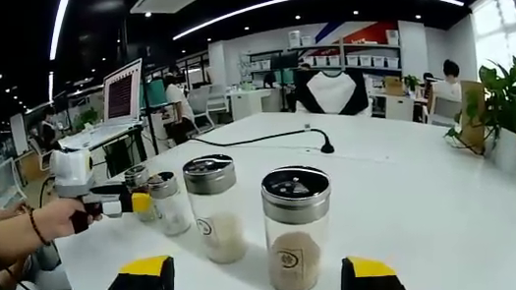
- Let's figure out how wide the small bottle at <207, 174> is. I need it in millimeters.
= 45
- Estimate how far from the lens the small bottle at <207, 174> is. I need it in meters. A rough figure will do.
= 0.19
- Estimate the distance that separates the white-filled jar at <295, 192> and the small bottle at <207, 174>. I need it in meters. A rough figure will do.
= 0.09
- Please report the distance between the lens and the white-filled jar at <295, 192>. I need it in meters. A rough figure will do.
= 0.14
